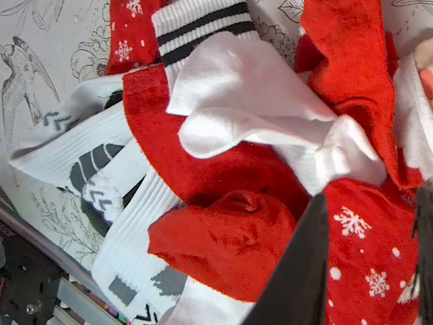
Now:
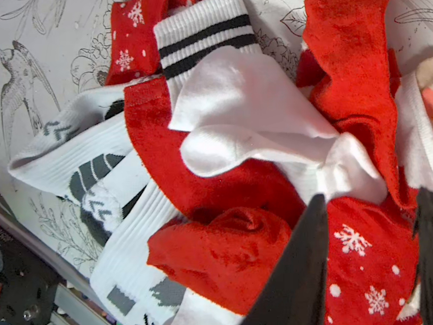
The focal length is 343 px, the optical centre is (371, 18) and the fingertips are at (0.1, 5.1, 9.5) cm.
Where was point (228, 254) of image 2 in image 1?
[227, 237]
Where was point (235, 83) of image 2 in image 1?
[232, 66]
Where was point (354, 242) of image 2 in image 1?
[354, 224]
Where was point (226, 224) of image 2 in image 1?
[225, 206]
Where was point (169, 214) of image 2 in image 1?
[170, 202]
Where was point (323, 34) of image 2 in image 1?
[320, 17]
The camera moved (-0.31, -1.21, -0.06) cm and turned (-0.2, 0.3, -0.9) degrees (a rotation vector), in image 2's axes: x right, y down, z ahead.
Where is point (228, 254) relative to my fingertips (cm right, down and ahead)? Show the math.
Match in image 1: (227, 237)
Lens distortion: small
Without the rotation = (227, 237) rotated by (0.2, -0.3, 0.9) degrees = (222, 234)
Shift in y = 234 − 254 = -20 px
Pixels from centre = 234 − 18 = 216 px
Depth = (focal length × move down − pixels from centre × move ahead) ÷ shift = (343 × (-1.21) − 216 × (-0.06)) ÷ (-20) = (-415.03 − (-12.96)) ÷ (-20) = -402.07 ÷ (-20) = 20.1 cm
Right of the camera ≈ -8.4 cm
Down from the camera ≈ 12.9 cm
From the fingertips = (right, down, depth) − fingertips = (-8.4, 12.9, 20.1) − (0.1, 5.1, 9.5) = (-8.5, 7.8, 10.6) cm
Between the fingers? no
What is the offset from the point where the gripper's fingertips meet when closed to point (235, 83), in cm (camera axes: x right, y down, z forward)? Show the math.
Match in image 1: (232, 66)
Lens distortion: small, but non-square pixels can throw off triangulation
Depth ≈ 22.5 cm
Right of the camera ≈ -8.9 cm
Down from the camera ≈ 3.9 cm
From the fingertips = (right, down, depth) − fingertips = (-8.9, 3.9, 22.5) − (0.1, 5.1, 9.5) = (-9.0, -1.2, 13.0) cm
Between the fingers? no
